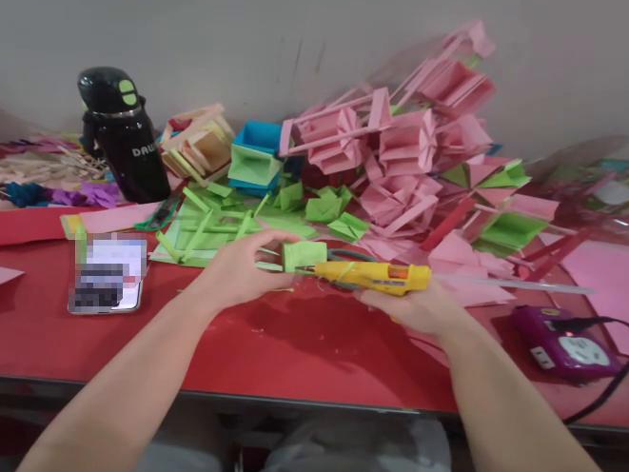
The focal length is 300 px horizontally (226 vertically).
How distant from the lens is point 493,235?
49.0 centimetres

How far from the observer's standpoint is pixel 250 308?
34.7 centimetres

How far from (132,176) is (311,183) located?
331 mm

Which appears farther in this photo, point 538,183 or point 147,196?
point 538,183

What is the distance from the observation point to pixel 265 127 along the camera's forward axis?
20.51 inches

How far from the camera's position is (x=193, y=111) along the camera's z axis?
0.538 meters

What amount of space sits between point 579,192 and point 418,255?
0.426 metres

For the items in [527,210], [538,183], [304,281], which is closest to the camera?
[304,281]

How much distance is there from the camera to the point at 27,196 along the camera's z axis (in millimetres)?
419

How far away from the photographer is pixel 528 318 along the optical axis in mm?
410

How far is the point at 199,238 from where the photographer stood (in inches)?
16.88

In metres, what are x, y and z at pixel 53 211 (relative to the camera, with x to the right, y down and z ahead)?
(-0.411, -0.058, 0.406)

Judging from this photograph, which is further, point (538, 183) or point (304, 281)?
point (538, 183)

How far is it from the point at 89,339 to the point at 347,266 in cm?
30.0

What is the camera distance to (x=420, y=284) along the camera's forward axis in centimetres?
29.5

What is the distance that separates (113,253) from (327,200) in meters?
0.349

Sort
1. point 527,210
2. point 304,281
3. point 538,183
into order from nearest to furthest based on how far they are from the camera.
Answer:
point 304,281, point 527,210, point 538,183

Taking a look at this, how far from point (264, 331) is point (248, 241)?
137mm

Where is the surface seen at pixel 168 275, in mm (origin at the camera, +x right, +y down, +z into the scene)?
(-194, 68, 364)

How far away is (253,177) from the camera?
20.18 inches

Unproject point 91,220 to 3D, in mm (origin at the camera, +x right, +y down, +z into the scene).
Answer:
(-350, -37, 417)

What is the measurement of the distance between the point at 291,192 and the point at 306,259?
0.741ft
